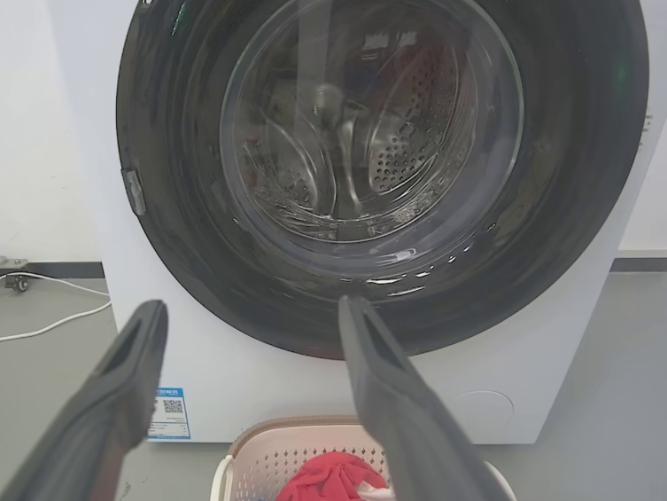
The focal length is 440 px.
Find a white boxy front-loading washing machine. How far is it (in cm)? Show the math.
Location: (360, 132)
Edges: (90, 208), (630, 208)
Apparent size = 630 - 90 = 540 px
Actual size ≈ 59.7 cm
Depth = focal length * actual size / apparent size = 440 * 59.7 / 540 = 48.6 cm
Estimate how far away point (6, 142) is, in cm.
104.0
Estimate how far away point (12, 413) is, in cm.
79.3
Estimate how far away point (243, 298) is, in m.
0.502
